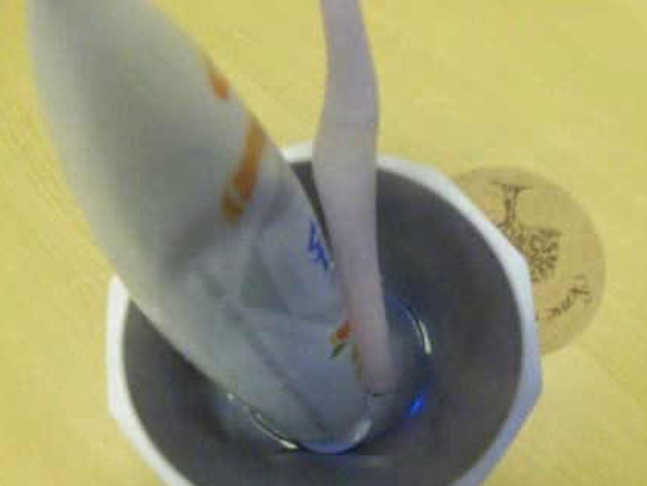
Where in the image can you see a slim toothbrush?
(345, 74)

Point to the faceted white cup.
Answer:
[323,483]

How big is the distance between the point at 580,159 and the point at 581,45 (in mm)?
108

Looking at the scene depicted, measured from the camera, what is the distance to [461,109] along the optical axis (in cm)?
25.3

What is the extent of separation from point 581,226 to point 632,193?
0.156 feet

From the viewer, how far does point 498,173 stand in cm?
23.8

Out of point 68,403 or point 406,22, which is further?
point 406,22

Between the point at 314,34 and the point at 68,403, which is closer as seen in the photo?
the point at 68,403

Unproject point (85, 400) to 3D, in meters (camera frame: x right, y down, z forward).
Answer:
(-0.117, 0.086, 0.207)

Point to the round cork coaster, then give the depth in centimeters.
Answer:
[549, 240], 22.3 centimeters

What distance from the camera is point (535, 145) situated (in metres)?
0.243

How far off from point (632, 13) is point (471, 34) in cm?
15.7

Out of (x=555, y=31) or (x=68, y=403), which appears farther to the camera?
(x=555, y=31)

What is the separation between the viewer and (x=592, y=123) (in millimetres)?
249

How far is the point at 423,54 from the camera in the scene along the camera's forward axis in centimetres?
26.7

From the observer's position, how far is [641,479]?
18.3cm

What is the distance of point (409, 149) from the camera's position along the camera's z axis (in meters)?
0.245

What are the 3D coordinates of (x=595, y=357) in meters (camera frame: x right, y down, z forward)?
(0.134, 0.063, 0.208)

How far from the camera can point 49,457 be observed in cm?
19.6

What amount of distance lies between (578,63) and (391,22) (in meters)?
0.125
